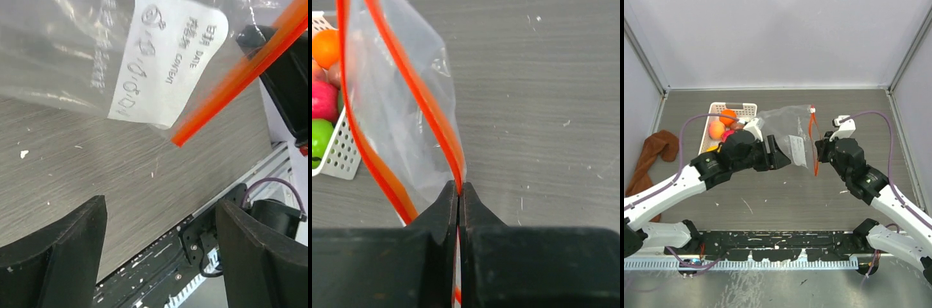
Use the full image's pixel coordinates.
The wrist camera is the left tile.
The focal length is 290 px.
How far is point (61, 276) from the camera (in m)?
0.082
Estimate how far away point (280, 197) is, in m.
0.715
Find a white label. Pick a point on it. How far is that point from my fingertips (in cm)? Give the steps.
Where the fingertips would meet: at (160, 203), depth ≈ 14.9 cm
White label: at (164, 66), depth ≈ 17.2 cm
Ahead = object depth - fingertip depth = 17.2 - 14.9 = 2.3 cm
Right of the fingertips ≈ 0.2 cm
Down from the fingertips ≈ -7.9 cm
Distance = √(ahead² + right² + down²) = √(2.3² + 0.2² + (-7.9)²) = 8.2 cm
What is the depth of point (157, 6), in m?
0.140
